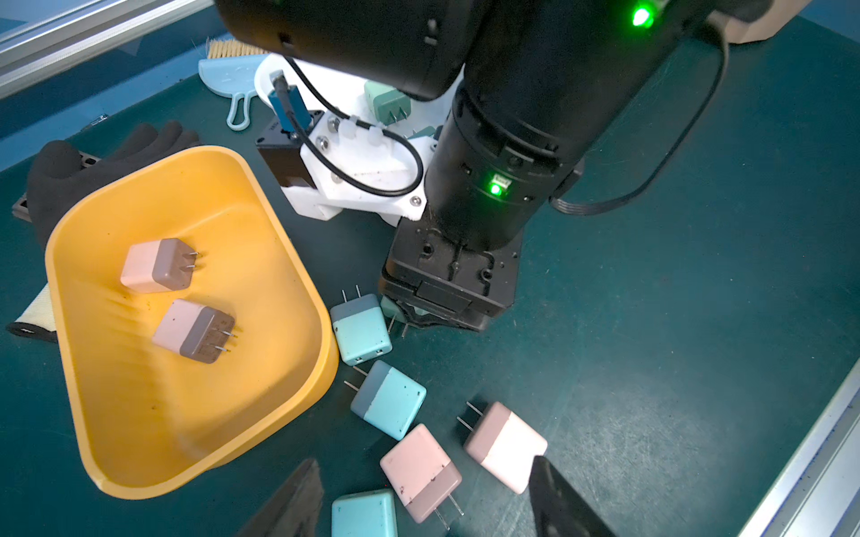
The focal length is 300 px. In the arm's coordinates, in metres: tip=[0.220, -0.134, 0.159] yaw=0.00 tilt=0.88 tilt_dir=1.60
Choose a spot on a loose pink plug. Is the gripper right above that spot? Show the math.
Loose pink plug: pixel (422, 468)
Going straight down, the gripper lands at: (431, 441)
Gap right in the image: about -0.006 m
Gap up in the image: about -0.015 m
Image right, in the arm's axes = (cos(yaw), sin(yaw)) = (cos(0.00), sin(0.00)) = (1.000, 0.000)
Image up, in the arm's axes = (-sin(yaw), cos(yaw)) = (0.000, 1.000)
Move = gap right * image right + gap up * image up = -0.006 * (1.000, 0.000) + (-0.015) * (0.000, 1.000) = (-0.006, -0.015) m
Goal = tip + move = (0.220, -0.134) + (-0.006, -0.015) = (0.214, -0.149) m
Distance to move = sqrt((-0.006)^2 + (-0.015)^2) = 0.016 m
Lined up (within 0.02 m)? 0.016 < 0.02, so yes
